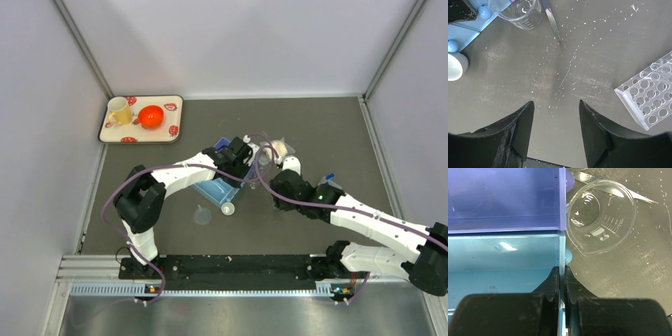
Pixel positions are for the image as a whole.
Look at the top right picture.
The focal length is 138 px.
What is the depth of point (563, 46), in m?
0.234
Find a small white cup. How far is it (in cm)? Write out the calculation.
Pixel: (455, 66)
Endpoints: (458, 52), (458, 79)
Size in the image = 79 - 52 = 27 px
Actual size ≈ 4.3 cm
Depth = focal length * actual size / size in the image = 138 * 4.3 / 27 = 22.0 cm
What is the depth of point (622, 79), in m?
0.240
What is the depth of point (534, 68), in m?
0.243
